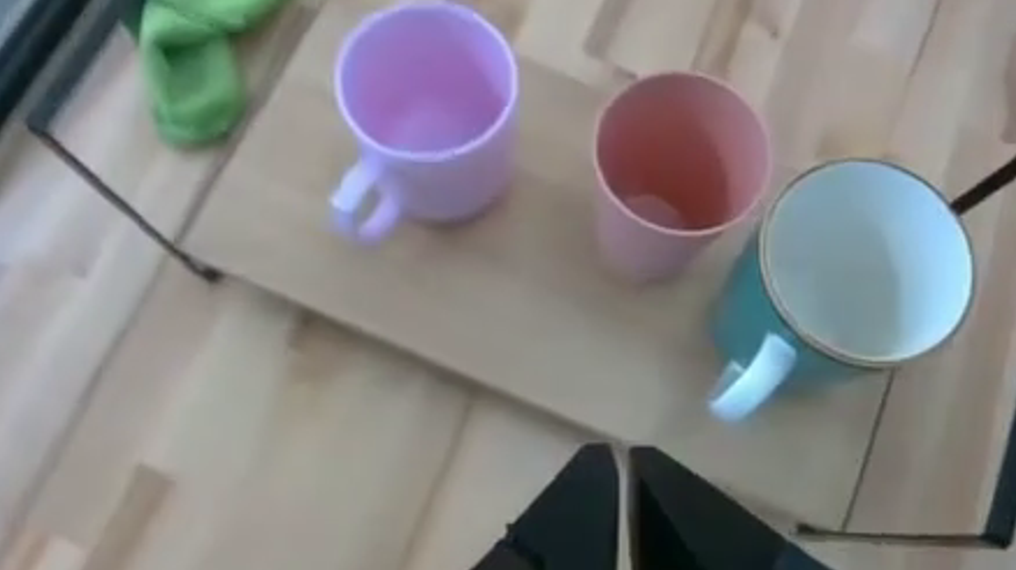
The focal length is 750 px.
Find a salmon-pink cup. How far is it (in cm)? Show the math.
Location: (683, 156)
Edges: (600, 178), (769, 173)
Span in pixels = √((769 - 600)² + (178 - 173)²) = 169 px
Real span ≈ 8.1 cm
Depth = focal length · real span / span in pixels = 750 · 8.1 / 169 = 35.9 cm
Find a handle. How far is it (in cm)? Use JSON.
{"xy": [745, 385], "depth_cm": 33.8}
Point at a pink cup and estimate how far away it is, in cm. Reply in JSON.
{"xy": [425, 63], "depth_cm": 39.7}
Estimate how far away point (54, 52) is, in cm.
49.6
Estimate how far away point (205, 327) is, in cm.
45.9
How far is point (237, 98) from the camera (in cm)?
48.5
